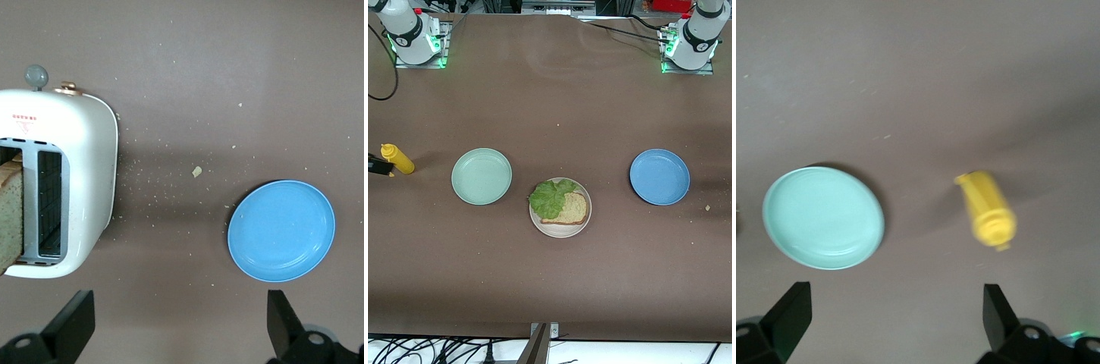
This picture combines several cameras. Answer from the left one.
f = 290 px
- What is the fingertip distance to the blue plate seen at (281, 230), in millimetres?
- around 411 millimetres
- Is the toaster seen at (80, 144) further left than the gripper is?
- yes
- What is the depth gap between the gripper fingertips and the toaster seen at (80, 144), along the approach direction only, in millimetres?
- around 164 millimetres
